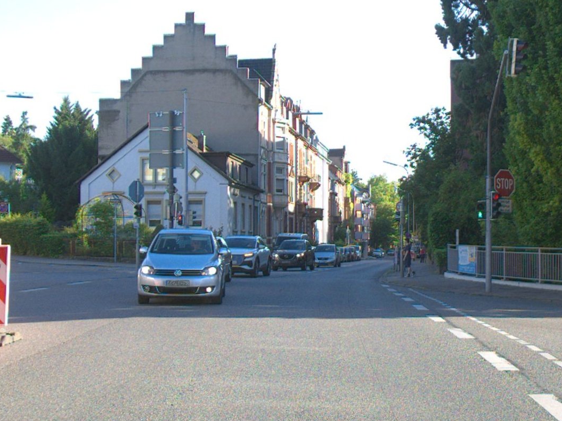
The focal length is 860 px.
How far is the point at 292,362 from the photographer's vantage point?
1003 centimetres

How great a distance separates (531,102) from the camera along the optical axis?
960 inches

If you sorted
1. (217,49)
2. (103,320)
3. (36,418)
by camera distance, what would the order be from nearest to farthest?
(36,418)
(103,320)
(217,49)

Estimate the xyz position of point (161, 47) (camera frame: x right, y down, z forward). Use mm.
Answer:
(-10353, -13572, 76705)

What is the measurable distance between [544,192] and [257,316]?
52.5 ft

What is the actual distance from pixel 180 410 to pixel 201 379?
146cm

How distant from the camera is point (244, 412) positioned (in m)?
7.23

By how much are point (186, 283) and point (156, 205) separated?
47.1 meters

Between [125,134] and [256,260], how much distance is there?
45.3 m

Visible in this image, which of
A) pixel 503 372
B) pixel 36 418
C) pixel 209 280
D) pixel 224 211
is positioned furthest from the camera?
pixel 224 211

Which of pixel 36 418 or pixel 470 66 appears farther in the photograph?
pixel 470 66

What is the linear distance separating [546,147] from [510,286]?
485 cm

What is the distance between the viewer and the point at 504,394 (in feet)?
26.3

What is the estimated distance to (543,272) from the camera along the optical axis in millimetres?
29642

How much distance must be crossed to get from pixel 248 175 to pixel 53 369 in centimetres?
6242

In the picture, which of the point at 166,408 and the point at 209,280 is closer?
the point at 166,408

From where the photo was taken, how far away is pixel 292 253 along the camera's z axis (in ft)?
153

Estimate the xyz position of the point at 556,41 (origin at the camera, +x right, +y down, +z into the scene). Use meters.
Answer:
(7.51, -4.40, 22.93)

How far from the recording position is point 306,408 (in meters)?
7.37

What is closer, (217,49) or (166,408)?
(166,408)

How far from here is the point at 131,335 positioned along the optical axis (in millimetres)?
12853

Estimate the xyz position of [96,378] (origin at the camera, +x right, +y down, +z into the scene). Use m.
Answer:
(-1.89, 1.64, 9.04)

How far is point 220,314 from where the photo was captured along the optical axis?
15832mm
